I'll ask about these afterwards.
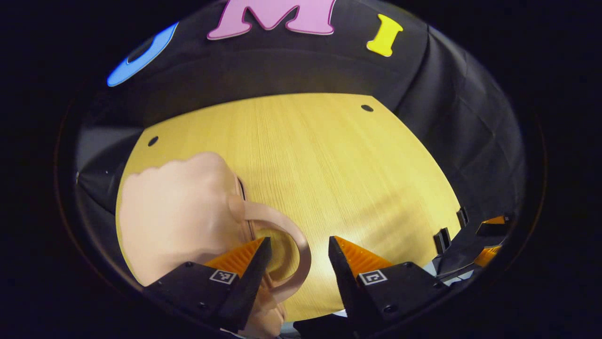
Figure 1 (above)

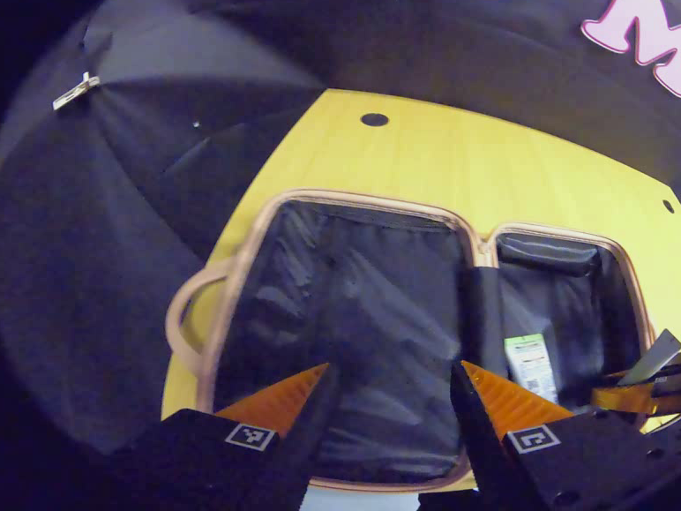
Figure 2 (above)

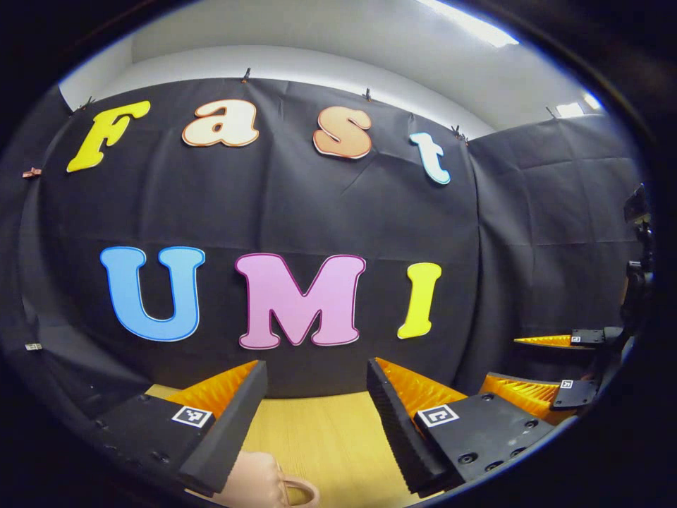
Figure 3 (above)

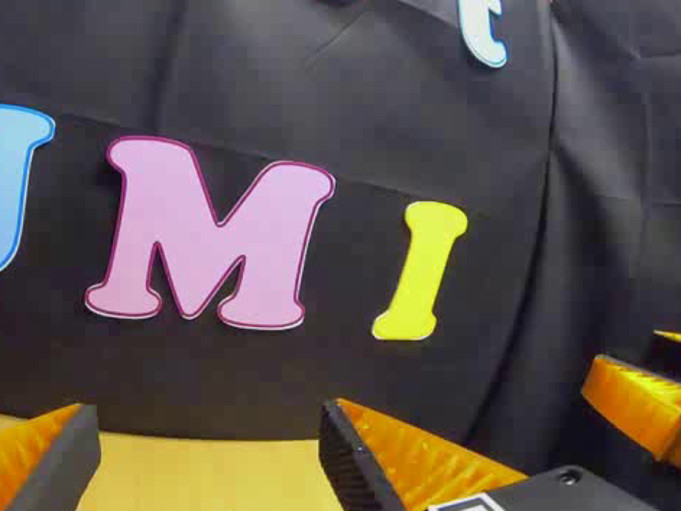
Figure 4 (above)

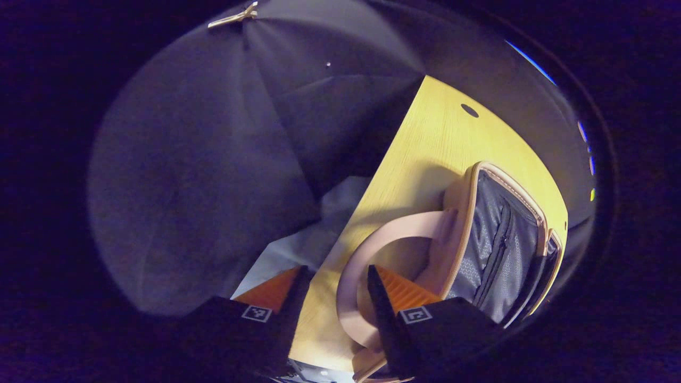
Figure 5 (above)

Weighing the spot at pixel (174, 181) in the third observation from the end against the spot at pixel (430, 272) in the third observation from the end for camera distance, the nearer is the spot at pixel (174, 181) in the third observation from the end.
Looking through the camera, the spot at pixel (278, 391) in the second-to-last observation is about 848 mm away.
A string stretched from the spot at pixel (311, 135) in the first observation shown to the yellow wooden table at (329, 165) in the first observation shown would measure 103 mm.
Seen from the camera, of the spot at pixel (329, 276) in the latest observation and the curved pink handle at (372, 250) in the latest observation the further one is the spot at pixel (329, 276) in the latest observation.
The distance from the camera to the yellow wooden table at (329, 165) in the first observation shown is 298 mm.
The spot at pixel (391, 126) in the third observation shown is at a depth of 696 mm.
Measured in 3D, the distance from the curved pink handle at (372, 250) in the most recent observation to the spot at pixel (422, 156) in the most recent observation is 165 mm.
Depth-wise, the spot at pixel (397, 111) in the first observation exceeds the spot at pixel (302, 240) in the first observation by 387 mm.
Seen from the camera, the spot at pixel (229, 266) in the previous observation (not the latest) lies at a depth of 752 mm.
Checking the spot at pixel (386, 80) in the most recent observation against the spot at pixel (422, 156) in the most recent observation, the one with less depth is the spot at pixel (422, 156) in the most recent observation.
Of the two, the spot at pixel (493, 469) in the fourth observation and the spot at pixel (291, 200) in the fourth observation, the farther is the spot at pixel (291, 200) in the fourth observation.
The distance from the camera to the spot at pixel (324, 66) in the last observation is 291 mm.
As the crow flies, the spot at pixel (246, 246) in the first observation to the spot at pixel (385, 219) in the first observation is 245 mm.
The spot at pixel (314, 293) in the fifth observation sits 140 mm from the camera.
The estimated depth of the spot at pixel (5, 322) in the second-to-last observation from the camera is 612 mm.
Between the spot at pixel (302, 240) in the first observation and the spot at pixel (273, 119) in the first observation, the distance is 348 mm.
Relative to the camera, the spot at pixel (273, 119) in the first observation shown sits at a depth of 380 mm.
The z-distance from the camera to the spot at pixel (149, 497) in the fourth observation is 596 mm.
